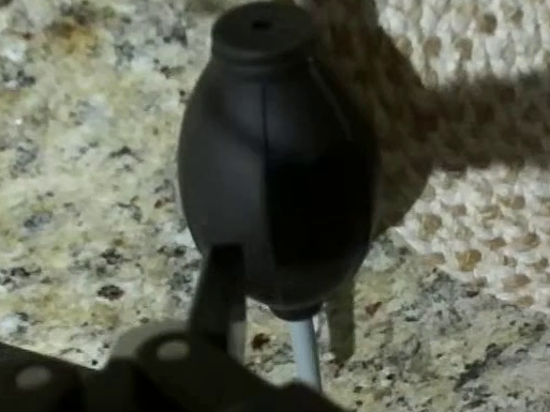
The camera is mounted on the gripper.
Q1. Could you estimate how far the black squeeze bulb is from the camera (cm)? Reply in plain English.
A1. The picture puts the black squeeze bulb at a depth of 17.9 cm.

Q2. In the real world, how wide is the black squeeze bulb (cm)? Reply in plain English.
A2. Side to side, the width of the black squeeze bulb is about 5.0 cm.

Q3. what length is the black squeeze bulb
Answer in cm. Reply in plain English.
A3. The span of the black squeeze bulb along its longest direction is 7.7 cm.

